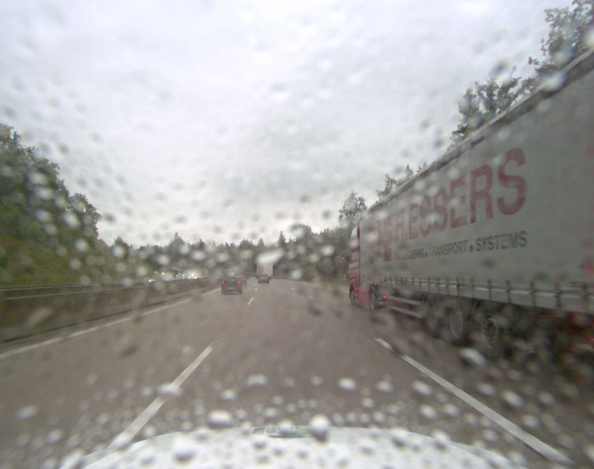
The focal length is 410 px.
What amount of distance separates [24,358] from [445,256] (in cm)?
860

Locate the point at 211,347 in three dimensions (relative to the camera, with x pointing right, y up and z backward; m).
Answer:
(-1.84, -2.39, -8.39)

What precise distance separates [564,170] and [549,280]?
136cm

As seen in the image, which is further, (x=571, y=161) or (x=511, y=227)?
(x=511, y=227)

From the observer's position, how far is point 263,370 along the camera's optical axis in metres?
6.28

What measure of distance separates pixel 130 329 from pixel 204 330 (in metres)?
2.16

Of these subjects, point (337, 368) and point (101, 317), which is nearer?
point (337, 368)

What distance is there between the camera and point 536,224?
5.67 meters

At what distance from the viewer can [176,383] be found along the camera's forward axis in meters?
5.53

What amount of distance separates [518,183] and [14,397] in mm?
7492

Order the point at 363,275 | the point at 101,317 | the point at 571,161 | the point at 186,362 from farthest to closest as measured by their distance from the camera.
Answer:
the point at 363,275 > the point at 101,317 > the point at 186,362 > the point at 571,161

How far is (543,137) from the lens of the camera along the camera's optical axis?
5633 mm

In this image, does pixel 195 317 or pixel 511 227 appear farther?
pixel 195 317

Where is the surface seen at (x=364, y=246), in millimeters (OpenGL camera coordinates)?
(2875, -545, -17591)

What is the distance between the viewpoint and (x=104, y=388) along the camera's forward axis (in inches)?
211

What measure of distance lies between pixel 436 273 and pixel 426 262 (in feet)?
1.87

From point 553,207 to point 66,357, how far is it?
27.3ft

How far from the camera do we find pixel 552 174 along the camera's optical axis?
539 cm

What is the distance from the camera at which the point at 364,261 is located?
1749 cm

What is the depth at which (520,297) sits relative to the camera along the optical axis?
5939 mm

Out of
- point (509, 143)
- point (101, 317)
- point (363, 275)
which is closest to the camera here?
point (509, 143)

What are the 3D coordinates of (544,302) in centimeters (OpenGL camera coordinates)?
(324, -90, -541)

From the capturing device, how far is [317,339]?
30.2 feet
